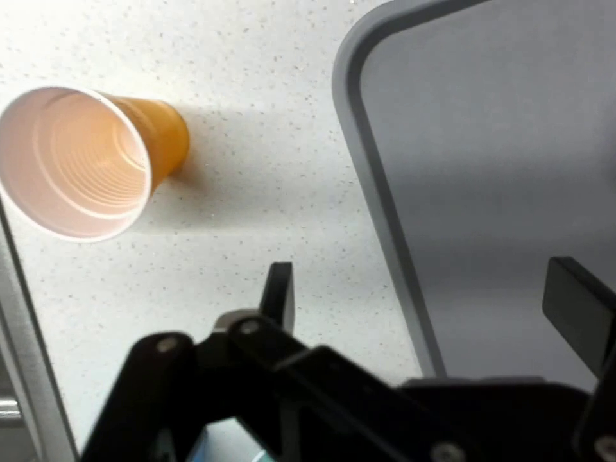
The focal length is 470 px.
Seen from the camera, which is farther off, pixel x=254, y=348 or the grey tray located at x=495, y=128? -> the grey tray located at x=495, y=128
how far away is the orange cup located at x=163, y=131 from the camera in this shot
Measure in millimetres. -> 326 millimetres
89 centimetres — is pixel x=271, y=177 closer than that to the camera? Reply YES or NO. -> YES
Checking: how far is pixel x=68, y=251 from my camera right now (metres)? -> 0.425 metres
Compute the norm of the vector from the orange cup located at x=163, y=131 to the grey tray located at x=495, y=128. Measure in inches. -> 9.6 inches
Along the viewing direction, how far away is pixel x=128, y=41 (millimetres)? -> 359 millimetres
